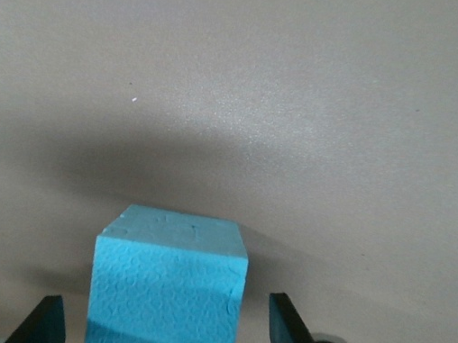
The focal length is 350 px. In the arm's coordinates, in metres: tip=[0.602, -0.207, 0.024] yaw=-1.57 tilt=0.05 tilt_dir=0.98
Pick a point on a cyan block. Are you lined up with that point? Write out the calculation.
Cyan block: at (165, 306)
Where the gripper would land: (167, 298)
Error right in the picture: about 0.003 m
Error up in the picture: about 0.014 m, after correcting for the viewing angle (in raw pixels, the point is below the landing spot)
Picture right, in the arm's axes = (cos(yaw), sin(yaw)) = (cos(-1.57), sin(-1.57)) = (0.001, -1.000)
Picture up, in the arm's axes = (-sin(yaw), cos(yaw)) = (1.000, 0.001)
Move = error right * picture right + error up * picture up = 0.003 * (0.001, -1.000) + 0.014 * (1.000, 0.001) = (0.014, -0.003) m
Goal = tip + move = (0.602, -0.207) + (0.014, -0.003) = (0.616, -0.210) m
Length of the move = sqrt(0.014^2 + (-0.003)^2) = 0.014 m
Lined up (within 0.02 m)? 0.014 < 0.02, so yes
